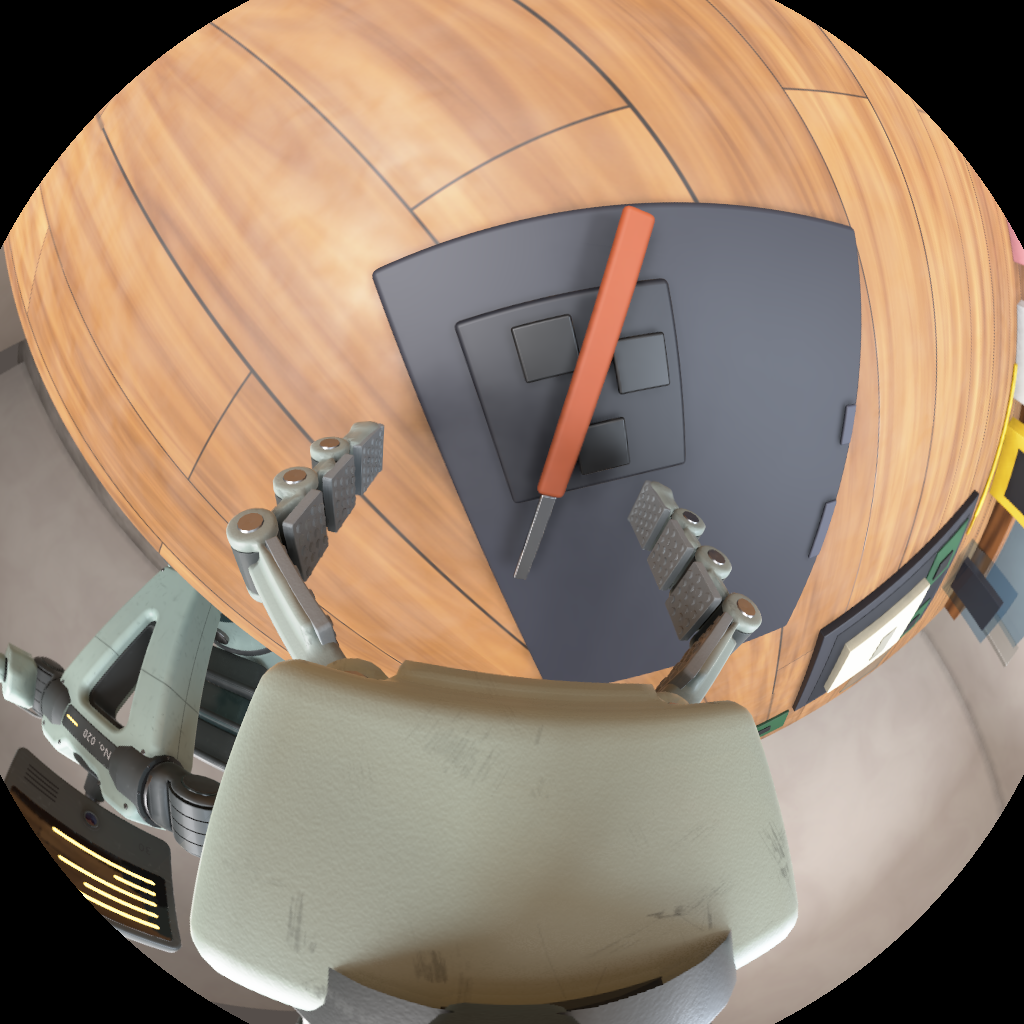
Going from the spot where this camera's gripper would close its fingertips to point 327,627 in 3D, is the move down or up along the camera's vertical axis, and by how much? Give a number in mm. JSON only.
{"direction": "down", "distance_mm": 40}

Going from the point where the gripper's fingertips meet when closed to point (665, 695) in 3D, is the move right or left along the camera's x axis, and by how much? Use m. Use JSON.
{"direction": "right", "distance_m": 0.031}

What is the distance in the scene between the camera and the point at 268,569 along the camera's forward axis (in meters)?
0.064

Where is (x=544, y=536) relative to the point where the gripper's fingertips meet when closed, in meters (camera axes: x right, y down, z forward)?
(0.018, 0.032, 0.055)

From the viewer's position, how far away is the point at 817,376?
13.9cm

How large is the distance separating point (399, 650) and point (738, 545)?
0.972 feet

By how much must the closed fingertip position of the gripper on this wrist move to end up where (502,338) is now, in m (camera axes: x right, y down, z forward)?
(-0.005, -0.057, -0.014)

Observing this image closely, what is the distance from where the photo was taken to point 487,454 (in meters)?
0.173

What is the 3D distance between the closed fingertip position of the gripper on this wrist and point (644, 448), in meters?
0.070

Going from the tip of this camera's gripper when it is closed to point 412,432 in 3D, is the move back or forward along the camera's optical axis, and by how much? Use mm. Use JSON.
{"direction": "forward", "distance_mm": 24}

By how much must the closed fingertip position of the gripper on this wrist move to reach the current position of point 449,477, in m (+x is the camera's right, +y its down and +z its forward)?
(-0.036, -0.002, 0.040)

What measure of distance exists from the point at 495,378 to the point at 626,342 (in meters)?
0.060

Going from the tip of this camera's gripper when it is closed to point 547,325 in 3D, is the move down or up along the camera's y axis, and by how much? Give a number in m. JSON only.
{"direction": "up", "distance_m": 0.059}

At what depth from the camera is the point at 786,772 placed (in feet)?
3.138

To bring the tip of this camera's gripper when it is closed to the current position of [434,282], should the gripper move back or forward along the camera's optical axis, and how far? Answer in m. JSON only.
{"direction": "back", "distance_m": 0.025}

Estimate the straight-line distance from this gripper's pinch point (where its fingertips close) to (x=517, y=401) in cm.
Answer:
3.3

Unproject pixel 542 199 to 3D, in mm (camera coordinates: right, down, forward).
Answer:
(13, -136, 108)

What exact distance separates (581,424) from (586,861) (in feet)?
0.484

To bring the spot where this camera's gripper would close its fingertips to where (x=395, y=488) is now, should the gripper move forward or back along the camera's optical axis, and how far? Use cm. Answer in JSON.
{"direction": "forward", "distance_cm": 4.3}

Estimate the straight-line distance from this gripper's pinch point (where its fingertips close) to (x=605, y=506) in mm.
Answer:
69
